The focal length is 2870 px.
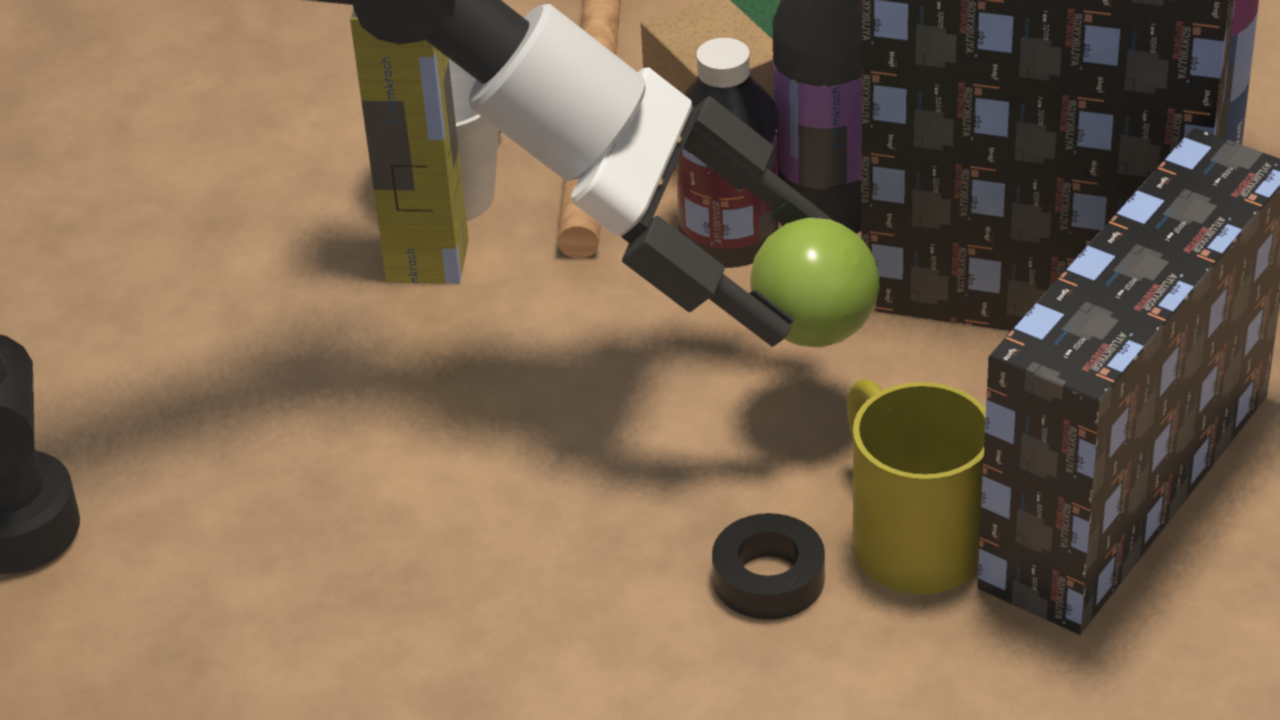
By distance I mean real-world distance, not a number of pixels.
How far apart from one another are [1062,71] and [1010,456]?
0.741 ft

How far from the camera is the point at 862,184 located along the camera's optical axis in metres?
1.611

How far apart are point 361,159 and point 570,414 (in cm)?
27.6

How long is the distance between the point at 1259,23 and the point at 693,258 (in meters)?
0.555

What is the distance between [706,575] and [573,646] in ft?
0.277

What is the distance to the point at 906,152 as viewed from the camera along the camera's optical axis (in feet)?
5.208

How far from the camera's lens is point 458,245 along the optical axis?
1698 millimetres

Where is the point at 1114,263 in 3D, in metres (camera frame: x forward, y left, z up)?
(1.440, -0.238, 0.048)

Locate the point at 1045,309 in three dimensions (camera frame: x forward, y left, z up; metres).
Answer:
(1.417, -0.200, 0.025)

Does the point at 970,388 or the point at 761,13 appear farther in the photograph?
the point at 761,13

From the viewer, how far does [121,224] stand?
5.791 ft

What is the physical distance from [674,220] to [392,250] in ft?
0.574

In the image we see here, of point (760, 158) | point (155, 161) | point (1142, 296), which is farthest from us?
point (155, 161)

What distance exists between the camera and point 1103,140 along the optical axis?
154.6cm

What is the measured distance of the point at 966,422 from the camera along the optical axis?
4.925 ft

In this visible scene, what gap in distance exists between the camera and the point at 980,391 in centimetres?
161.8

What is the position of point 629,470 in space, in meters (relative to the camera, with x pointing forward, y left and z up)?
(1.583, 0.006, -0.061)

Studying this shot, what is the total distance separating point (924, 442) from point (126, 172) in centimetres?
57.2

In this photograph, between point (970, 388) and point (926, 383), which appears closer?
point (926, 383)

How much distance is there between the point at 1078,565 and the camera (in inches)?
56.90

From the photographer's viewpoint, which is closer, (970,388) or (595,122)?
(595,122)

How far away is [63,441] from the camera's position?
63.86 inches

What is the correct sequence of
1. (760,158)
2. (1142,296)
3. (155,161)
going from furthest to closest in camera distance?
(155,161) > (760,158) > (1142,296)
